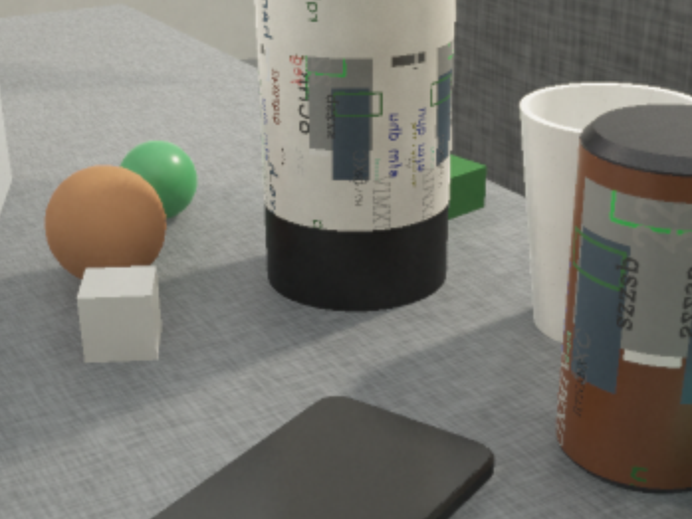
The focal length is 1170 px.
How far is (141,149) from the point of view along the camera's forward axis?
24.55 inches

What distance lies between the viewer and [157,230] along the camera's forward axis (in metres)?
0.549

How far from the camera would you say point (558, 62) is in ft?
3.141

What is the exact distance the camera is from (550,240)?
0.486m

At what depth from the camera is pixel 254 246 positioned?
60.6 centimetres
